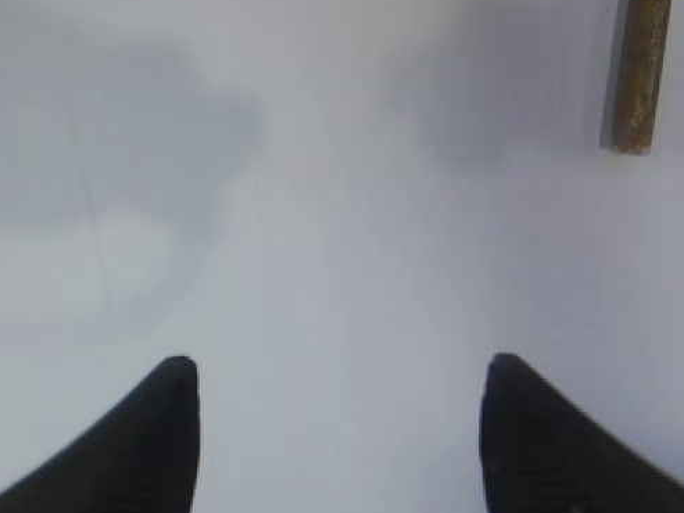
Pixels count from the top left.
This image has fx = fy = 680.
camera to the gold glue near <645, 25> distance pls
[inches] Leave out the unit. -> 10.1
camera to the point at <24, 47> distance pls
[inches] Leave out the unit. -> 9.3
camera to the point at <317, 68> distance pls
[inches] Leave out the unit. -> 9.9
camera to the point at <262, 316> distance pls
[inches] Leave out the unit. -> 10.3
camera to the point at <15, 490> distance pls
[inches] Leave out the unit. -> 3.1
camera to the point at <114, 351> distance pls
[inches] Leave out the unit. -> 10.1
